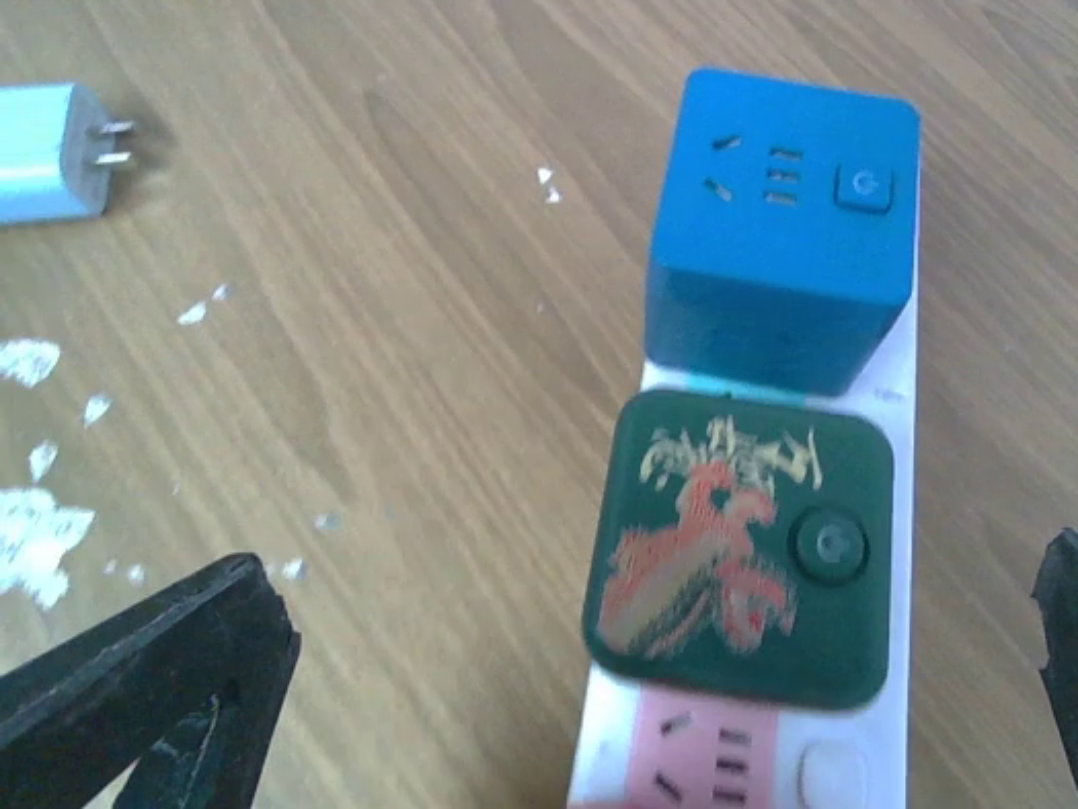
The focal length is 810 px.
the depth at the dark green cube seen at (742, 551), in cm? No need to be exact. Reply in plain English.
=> Roughly 15 centimetres.
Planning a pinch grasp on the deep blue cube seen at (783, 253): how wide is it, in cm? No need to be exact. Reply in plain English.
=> roughly 6 centimetres
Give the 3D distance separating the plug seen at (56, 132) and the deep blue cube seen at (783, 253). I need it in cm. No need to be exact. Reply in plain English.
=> Somewhere around 23 centimetres.
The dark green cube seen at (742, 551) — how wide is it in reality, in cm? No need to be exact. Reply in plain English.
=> My estimate is 5 centimetres.
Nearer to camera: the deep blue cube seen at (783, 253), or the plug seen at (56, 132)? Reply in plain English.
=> The deep blue cube, I think.
